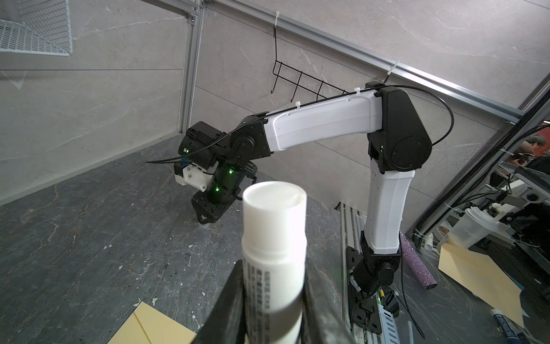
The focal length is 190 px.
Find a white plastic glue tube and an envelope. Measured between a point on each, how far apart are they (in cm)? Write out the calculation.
White plastic glue tube: pixel (283, 222), depth ~ 6.3 cm
Envelope: pixel (147, 327), depth ~ 30.1 cm
Gap in the image plane ~ 30.1 cm
Depth gap = 30.1 - 6.3 = 23.8 cm
Total distance = sqrt(gap in the image plane**2 + depth gap**2) = sqrt(30.1**2 + 23.8**2) = 38.4 cm
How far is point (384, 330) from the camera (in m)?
0.425
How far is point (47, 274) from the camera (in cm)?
31.2
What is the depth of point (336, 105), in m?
0.307
